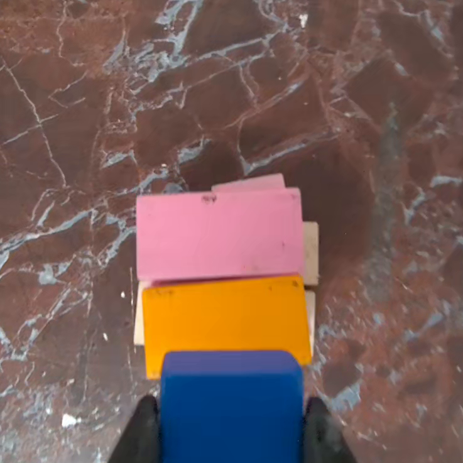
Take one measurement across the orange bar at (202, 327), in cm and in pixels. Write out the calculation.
Real size ~ 5.8 cm
Edge pixels: (144, 333), (308, 318)
Size in the image = sqrt((308 - 144)**2 + (333 - 318)**2) = 165 px
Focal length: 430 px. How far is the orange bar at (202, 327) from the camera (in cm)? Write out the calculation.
Distance = focal length * real size / size in the image = 430 * 5.8 / 165 = 15.1 cm
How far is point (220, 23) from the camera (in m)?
0.213
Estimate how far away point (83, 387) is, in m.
0.190
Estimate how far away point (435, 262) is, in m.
0.194
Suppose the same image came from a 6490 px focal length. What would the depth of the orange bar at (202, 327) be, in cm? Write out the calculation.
Distance = focal length * real size / size in the image = 6490 * 5.8 / 165 = 228.1 cm
